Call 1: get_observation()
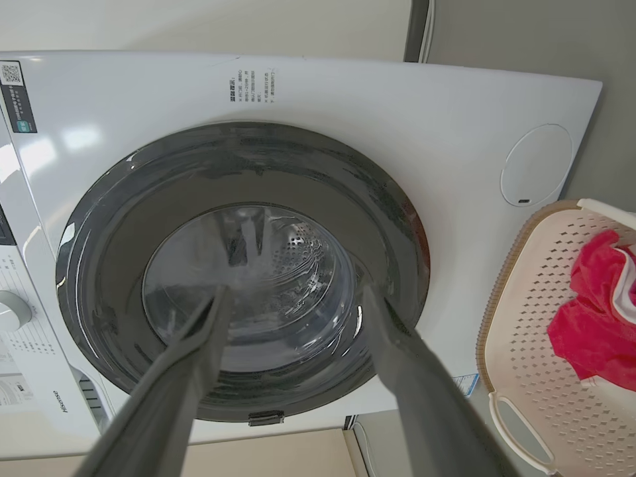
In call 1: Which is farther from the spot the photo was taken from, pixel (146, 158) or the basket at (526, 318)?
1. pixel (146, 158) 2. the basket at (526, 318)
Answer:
2
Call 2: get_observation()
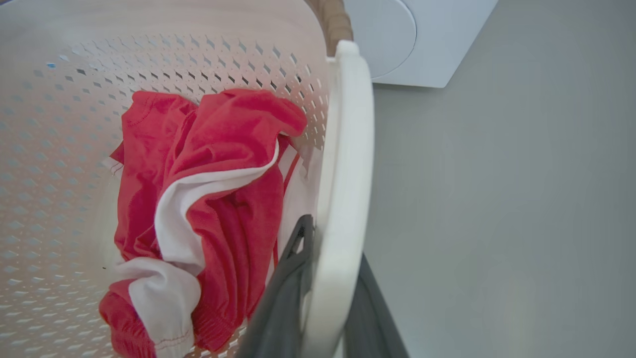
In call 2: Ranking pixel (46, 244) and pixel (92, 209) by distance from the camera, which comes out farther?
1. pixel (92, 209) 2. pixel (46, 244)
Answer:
1
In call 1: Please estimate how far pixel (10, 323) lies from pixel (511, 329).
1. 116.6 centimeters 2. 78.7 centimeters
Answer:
2
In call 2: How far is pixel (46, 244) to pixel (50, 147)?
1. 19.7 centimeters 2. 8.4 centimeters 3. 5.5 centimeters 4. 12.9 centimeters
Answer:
2
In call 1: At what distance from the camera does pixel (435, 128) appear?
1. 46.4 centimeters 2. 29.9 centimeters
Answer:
1
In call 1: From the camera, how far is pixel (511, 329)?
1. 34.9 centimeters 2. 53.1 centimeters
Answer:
2
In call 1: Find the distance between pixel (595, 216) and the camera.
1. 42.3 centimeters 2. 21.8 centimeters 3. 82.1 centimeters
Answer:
1
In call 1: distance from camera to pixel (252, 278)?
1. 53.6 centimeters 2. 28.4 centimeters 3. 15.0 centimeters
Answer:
1
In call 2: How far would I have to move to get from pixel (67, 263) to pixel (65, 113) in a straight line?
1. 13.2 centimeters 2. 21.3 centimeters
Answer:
1
